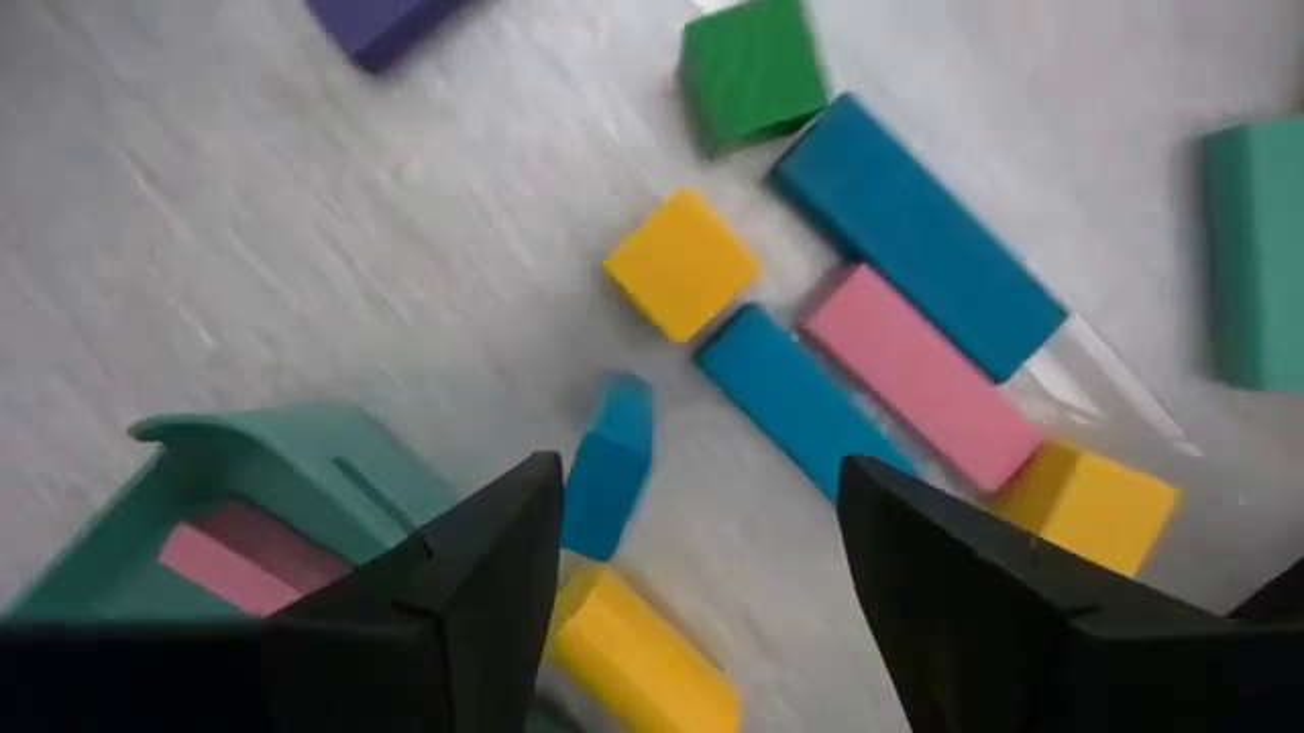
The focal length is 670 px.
Copying the photo's arrangement of the yellow cube block located at (x=683, y=265) and the long blue bar block located at (x=915, y=233) onto a shelf, which side would the yellow cube block located at (x=683, y=265) occupy, left or right?
left
If the arms must not cross, with one working from the image's left and the other from its right, which object goes to the left arm, the yellow cube block located at (x=683, y=265) or the long blue bar block located at (x=915, y=233)?
the yellow cube block
Tearing strips off a print of this image starting at its top, which of the green cube block located at (x=752, y=74) or the pink bar block located at (x=921, y=375) is torn away first?
the green cube block
Cropping away the half of the image with the pink bar block located at (x=921, y=375), which half would be kept, left or right?
left
To centre the pink bar block located at (x=921, y=375) in view, should the wrist camera pan right or left?
right
